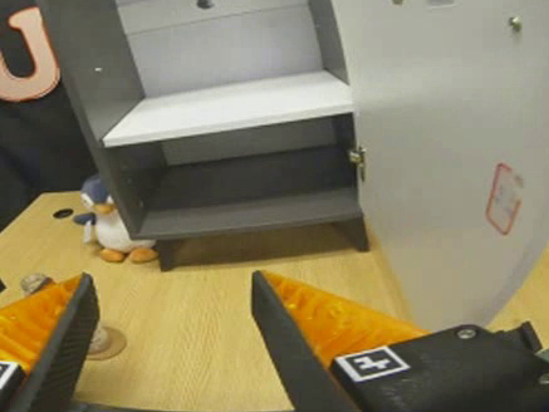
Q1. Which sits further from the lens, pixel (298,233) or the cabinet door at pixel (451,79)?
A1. pixel (298,233)

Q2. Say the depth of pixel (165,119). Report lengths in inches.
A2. ~24.2 inches

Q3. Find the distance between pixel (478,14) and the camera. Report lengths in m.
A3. ~0.178 meters

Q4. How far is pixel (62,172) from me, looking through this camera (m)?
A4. ~1.023 meters

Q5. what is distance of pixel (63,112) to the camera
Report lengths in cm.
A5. ~93.1 centimeters

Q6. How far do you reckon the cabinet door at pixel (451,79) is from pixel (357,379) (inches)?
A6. ~9.2 inches

